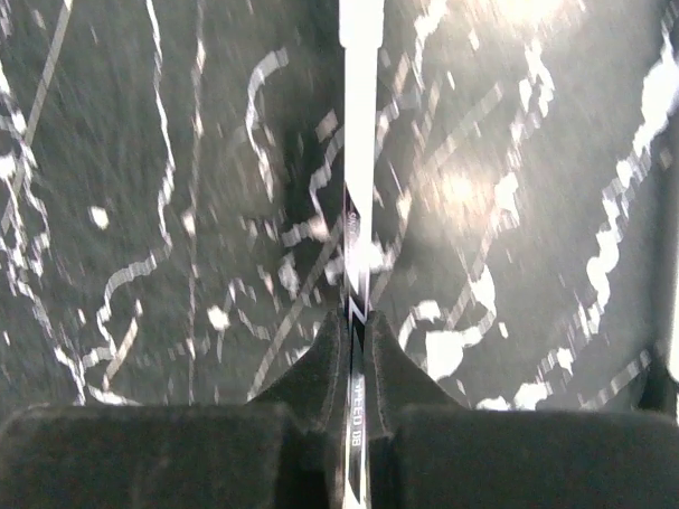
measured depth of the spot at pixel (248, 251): 15.4 centimetres
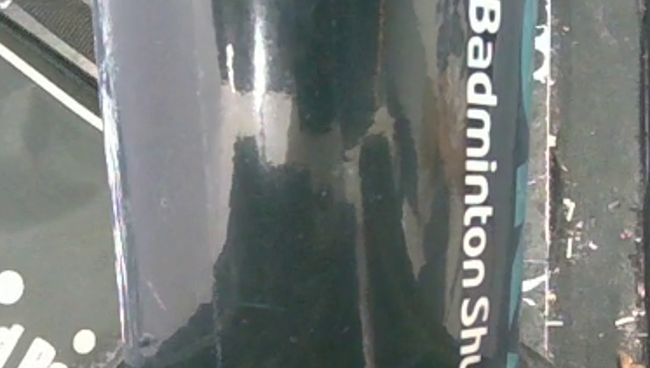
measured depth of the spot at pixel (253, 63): 9.1 centimetres
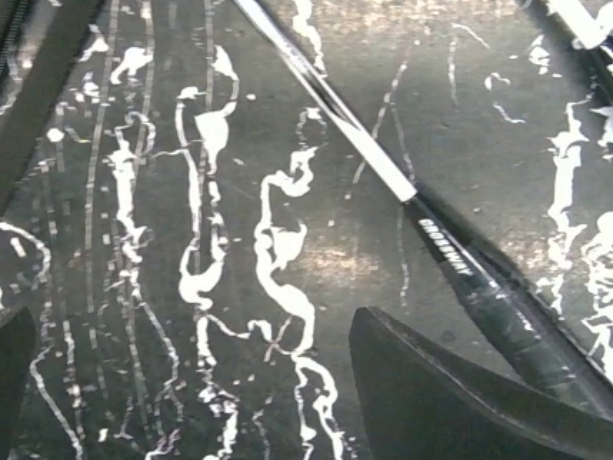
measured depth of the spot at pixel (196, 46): 26.9 centimetres
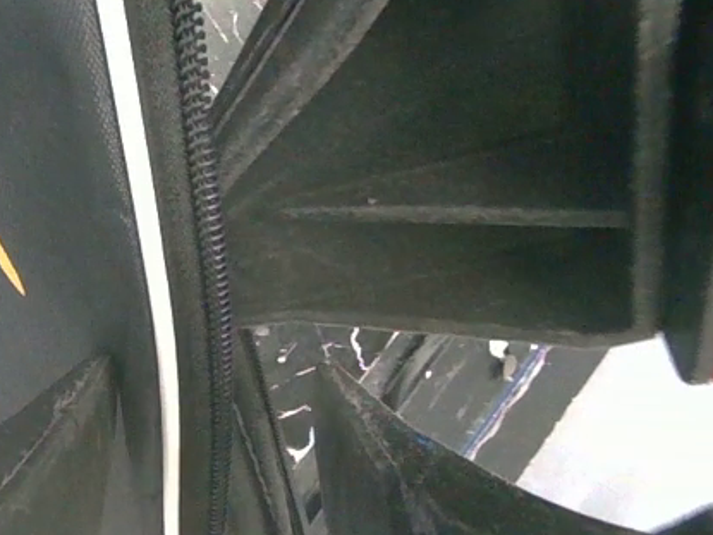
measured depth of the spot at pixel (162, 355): 11.3 centimetres
